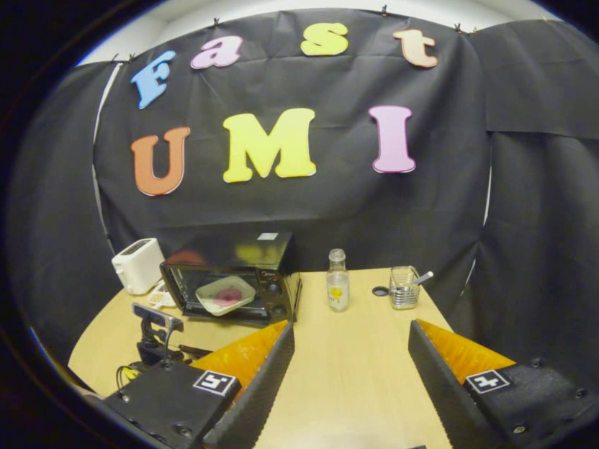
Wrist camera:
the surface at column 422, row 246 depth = 0.85 m
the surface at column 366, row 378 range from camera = 0.33 m
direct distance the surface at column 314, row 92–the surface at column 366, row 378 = 1.00 m
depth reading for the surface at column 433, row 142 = 0.75 m
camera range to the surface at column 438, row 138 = 0.74 m
